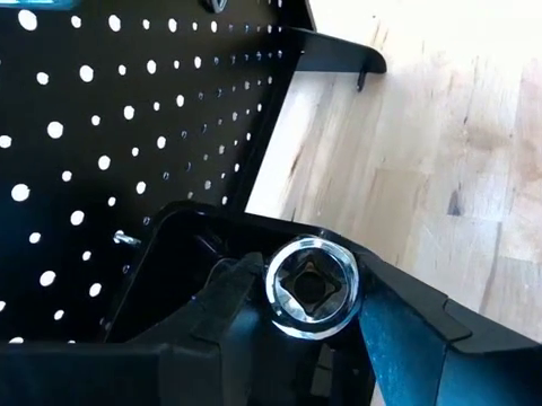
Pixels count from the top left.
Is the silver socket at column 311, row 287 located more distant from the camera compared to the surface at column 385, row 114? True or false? False.
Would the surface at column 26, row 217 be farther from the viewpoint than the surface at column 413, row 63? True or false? False.
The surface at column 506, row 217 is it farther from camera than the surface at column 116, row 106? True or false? True.
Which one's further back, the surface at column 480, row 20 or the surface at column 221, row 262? The surface at column 480, row 20.
